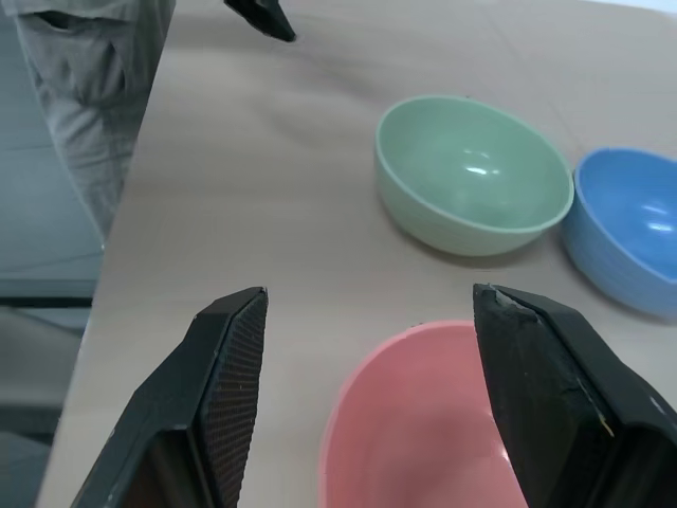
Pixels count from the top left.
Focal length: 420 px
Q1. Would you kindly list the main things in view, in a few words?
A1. Three bowls, a table, gripper fingers, someone's trousers

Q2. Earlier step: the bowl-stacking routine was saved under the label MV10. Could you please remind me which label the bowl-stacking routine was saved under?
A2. The routine was saved under the label MV10.

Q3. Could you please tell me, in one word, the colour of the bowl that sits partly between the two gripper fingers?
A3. Pink

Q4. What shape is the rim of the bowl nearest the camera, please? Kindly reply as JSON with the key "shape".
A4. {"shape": "round"}

Q5. Please tell me the depth of the spot at pixel (103, 460) as seen from the camera. Use a full sentence.
A5. Looking through the camera, the spot at pixel (103, 460) is about 2.2 inches away.

Q6. Judging by depth only, is the green bowl at (473, 175) nearer to the viewer than the spot at pixel (341, 430)?
A6. nope

Q7. From where this photo was taken, how far away is the spot at pixel (525, 298)? Use a full sentence.
A7. The camera is separated from the spot at pixel (525, 298) by 3.2 inches.

